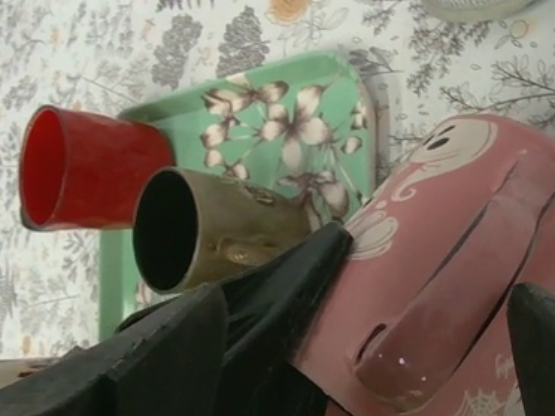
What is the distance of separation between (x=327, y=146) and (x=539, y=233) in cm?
20.6

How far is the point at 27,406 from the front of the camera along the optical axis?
83 mm

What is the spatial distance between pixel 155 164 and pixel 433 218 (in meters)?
0.34

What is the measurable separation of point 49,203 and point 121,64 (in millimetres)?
151

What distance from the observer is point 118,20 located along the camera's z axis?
609mm

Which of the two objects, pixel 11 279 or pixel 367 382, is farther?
pixel 11 279

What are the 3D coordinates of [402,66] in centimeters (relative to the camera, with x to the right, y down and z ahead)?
(6.9, -7.7, 34.8)

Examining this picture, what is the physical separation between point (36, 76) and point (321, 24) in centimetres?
45.8

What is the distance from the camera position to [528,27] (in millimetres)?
288

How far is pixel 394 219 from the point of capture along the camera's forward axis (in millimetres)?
194

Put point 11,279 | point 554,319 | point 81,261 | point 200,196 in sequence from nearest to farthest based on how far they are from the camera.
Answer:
point 554,319, point 200,196, point 81,261, point 11,279

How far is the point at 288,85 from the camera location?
41.4 cm

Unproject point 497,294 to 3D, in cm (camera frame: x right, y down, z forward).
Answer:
(6.4, 2.5, 18.1)

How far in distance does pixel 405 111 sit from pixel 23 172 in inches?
12.35

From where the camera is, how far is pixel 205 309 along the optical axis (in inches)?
5.28

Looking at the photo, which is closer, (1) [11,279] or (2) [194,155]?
(2) [194,155]

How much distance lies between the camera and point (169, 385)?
0.366 ft

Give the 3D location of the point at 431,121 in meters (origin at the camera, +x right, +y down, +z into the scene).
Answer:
(0.081, -0.045, 0.330)

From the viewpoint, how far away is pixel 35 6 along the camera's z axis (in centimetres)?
76.9

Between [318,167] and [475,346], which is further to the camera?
[318,167]

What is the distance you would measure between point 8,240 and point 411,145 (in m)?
0.60

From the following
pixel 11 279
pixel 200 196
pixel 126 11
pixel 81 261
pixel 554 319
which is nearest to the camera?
pixel 554 319

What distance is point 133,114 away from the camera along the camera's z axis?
0.54 metres
